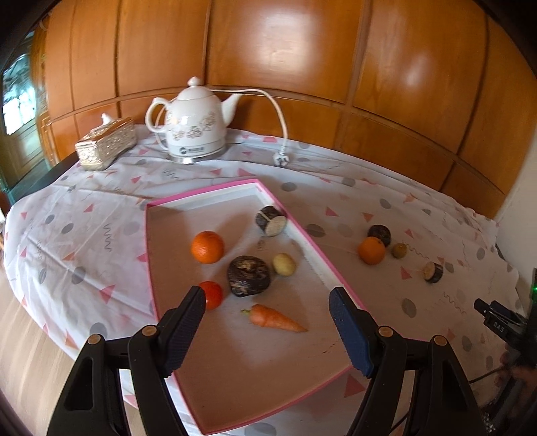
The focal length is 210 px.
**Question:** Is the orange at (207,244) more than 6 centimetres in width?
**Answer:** No

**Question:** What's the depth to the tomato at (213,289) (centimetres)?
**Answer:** 18.9

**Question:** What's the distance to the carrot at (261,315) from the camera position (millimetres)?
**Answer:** 180

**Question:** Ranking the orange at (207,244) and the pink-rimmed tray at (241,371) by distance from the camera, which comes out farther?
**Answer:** orange

